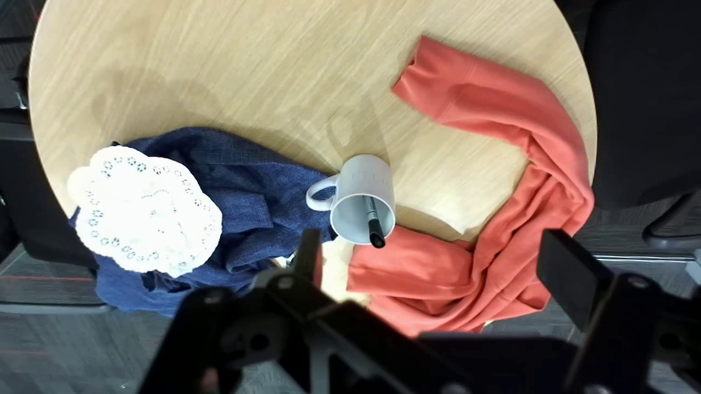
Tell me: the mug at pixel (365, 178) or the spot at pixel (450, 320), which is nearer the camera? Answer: the mug at pixel (365, 178)
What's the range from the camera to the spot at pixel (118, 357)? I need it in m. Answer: 2.544 m
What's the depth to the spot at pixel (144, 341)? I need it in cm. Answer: 243.0 cm
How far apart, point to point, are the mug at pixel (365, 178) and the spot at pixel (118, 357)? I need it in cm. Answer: 270.1 cm
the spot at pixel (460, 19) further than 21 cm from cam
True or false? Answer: true
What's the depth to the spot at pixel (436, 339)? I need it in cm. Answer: 9.5 cm
